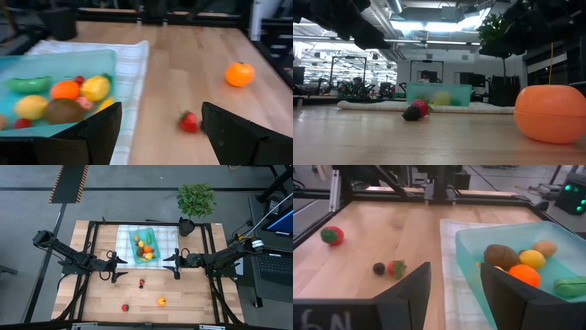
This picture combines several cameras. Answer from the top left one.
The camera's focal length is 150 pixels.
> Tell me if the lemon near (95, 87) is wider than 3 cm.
Yes.
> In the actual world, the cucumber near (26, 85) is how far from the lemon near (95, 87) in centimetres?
15.5 cm.
